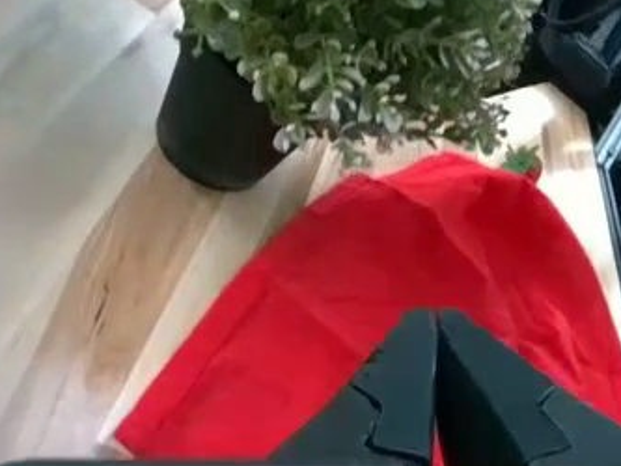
camera depth of the bushy potted plant at [331, 25] = 22 centimetres
point [595, 64] z distance from camera = 49 centimetres
point [32, 163]-to-point [446, 161] depth gap = 17 centimetres
point [614, 140] distance from viewpoint = 69 centimetres
depth of point [21, 388] = 23 centimetres
